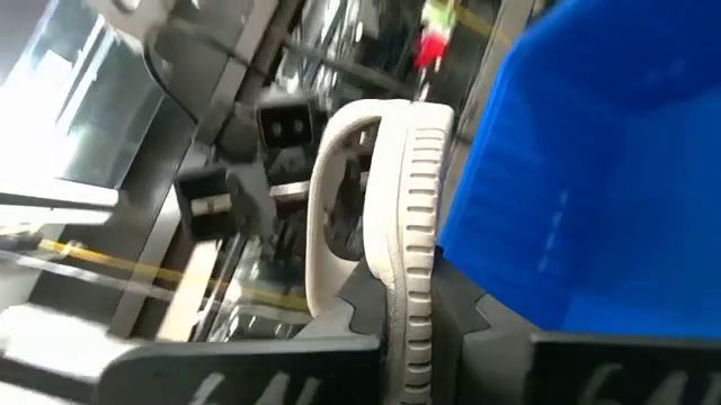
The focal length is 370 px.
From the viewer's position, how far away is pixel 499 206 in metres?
0.486

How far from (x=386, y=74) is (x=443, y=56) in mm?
1615

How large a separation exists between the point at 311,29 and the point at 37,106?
251.1 cm

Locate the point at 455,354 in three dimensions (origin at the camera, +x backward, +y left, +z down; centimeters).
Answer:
(-7.0, -1.7, 2.9)

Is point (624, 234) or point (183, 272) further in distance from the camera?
point (183, 272)

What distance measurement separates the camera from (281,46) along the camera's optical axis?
11.836 feet

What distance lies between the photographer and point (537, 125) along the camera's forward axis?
499 millimetres

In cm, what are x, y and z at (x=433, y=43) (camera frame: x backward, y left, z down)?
(-241.8, -42.9, -104.8)

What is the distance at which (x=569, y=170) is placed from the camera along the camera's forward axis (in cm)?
50.7

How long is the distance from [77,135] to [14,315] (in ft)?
5.630

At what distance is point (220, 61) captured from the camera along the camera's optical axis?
3354 millimetres

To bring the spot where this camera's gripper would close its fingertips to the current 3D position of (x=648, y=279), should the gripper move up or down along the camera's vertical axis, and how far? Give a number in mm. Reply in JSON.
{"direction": "down", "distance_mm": 69}

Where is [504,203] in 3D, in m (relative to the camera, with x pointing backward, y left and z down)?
(-0.487, -0.180, 0.001)

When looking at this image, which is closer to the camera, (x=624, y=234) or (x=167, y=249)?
(x=624, y=234)

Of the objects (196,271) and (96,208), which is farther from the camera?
(196,271)

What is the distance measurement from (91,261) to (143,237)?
42.3 cm

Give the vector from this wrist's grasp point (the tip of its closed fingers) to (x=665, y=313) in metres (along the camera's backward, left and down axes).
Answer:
(-0.270, -0.298, 0.097)

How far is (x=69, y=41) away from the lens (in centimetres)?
199.3

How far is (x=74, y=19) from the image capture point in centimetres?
197.9

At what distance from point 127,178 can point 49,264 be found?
2.877ft

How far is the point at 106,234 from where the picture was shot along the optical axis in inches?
124.37

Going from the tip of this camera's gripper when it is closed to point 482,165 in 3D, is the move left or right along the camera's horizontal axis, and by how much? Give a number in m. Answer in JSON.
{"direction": "right", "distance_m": 0.139}

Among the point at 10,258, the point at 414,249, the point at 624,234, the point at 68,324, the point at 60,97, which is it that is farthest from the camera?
the point at 68,324

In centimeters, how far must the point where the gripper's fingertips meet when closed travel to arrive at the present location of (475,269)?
40.6

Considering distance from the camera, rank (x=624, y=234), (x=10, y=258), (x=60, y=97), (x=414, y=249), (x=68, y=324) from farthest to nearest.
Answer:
(x=68, y=324) → (x=10, y=258) → (x=60, y=97) → (x=624, y=234) → (x=414, y=249)

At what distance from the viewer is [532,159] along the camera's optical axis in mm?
496

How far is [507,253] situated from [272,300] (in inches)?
134.30
